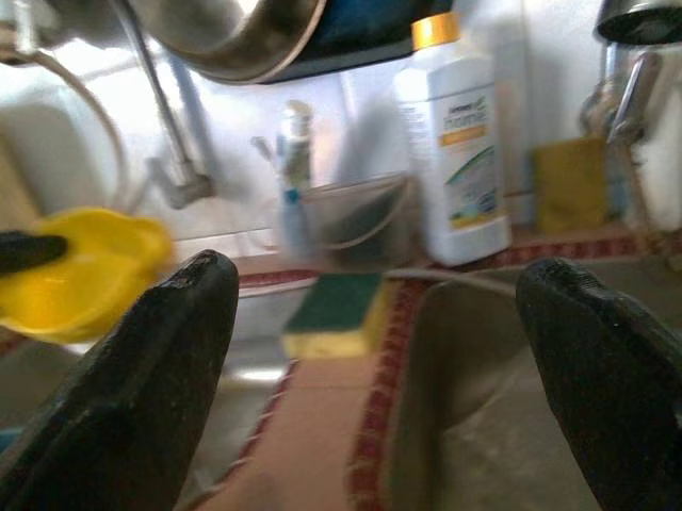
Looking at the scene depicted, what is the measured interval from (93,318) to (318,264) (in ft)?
0.852

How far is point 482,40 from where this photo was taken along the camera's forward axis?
431mm

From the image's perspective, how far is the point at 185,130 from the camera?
0.554m

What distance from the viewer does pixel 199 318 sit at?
0.077 metres

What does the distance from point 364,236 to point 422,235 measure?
72 millimetres

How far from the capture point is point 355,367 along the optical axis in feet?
1.043

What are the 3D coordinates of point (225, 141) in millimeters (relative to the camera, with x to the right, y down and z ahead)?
(-149, -140, 551)

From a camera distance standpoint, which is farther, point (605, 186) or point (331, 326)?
point (605, 186)

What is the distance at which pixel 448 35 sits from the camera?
37.2cm

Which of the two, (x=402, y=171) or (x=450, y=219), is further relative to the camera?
(x=402, y=171)

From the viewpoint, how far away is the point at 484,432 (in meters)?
0.329

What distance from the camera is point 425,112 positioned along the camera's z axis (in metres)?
0.378

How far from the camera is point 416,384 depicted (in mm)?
342

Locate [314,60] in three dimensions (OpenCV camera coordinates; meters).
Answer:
(-0.028, -0.200, 0.452)

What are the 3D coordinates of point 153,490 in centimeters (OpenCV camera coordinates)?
(-2.8, 3.6, 6.3)

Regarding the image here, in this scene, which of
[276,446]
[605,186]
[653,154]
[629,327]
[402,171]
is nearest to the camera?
[629,327]

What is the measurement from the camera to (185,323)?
0.071 m

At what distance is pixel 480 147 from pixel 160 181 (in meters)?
0.364

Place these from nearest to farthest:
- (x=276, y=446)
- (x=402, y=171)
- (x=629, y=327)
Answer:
1. (x=629, y=327)
2. (x=276, y=446)
3. (x=402, y=171)

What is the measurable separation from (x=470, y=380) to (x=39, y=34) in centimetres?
49.8

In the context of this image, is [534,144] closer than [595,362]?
No

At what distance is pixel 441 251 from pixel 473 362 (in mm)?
123

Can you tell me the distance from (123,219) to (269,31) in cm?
22.6
